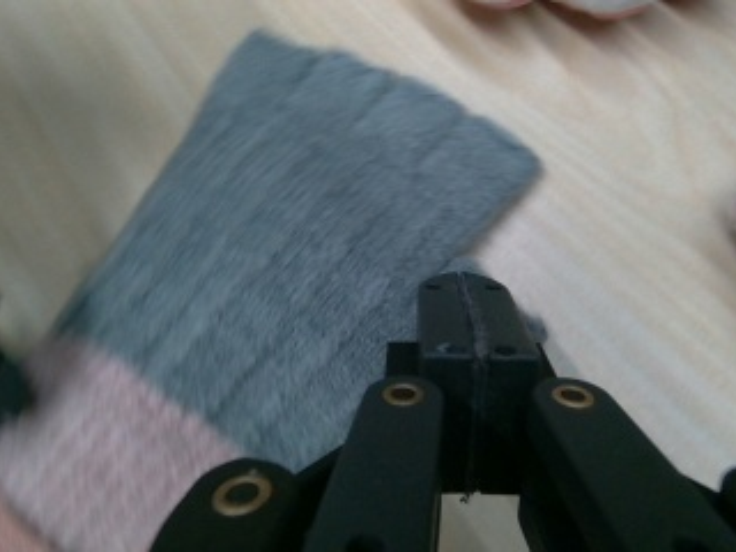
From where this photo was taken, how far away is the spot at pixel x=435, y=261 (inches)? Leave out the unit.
4.5

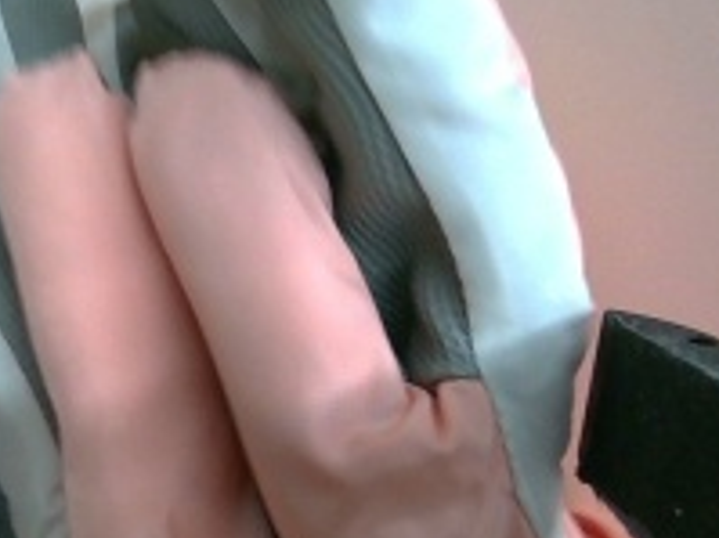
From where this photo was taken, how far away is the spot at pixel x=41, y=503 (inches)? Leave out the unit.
3.9

